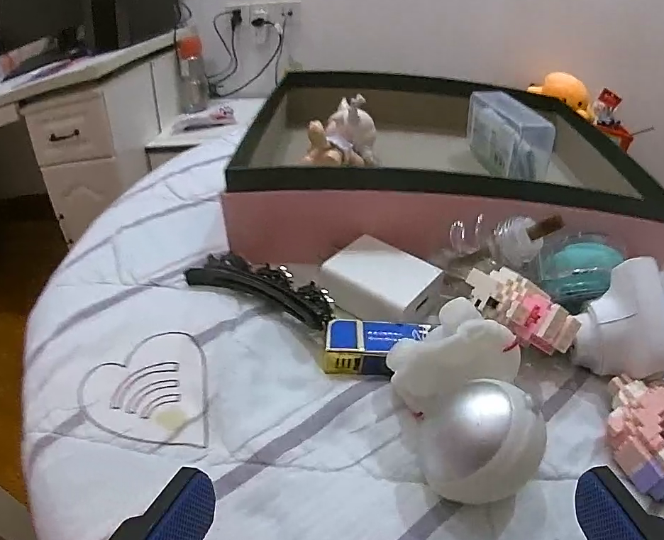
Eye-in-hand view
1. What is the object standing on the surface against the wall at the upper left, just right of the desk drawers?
It is a clear bottle with an orange cap.
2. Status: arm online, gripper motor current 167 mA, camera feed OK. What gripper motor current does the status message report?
167 mA
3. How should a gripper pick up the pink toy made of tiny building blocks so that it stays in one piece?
Gently, with a light grip
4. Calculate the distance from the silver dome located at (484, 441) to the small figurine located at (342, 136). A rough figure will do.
My estimate is 26 cm.
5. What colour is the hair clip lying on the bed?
Black
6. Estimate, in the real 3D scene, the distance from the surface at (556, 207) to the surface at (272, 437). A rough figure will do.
Somewhere around 19 cm.
